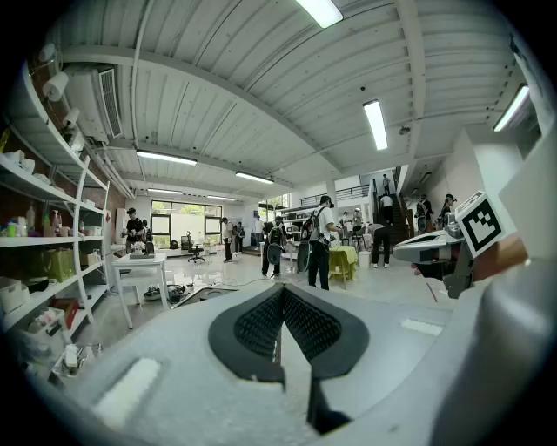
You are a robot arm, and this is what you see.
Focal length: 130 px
Pixel column 251, row 103 is at a depth of 1.4 m.
From the viewpoint of this photo, pixel column 342, row 263 is 2.1 m away.
Pixel column 304, row 172 has a depth from the camera of 4.0 m.
Out of pixel column 401, row 253 and pixel column 211, row 118, closest to the camera is pixel column 401, row 253.
Taking depth into account, pixel column 309, row 121 and pixel column 401, row 253 are 2.4 m apart.
Going straight from pixel column 278, row 176 to pixel column 304, row 172 covers 0.8 m.
Seen from the camera, pixel column 309, row 121 lies at a depth of 1.9 m.
From pixel column 342, row 263 to pixel column 251, row 103 it is 2.8 m.
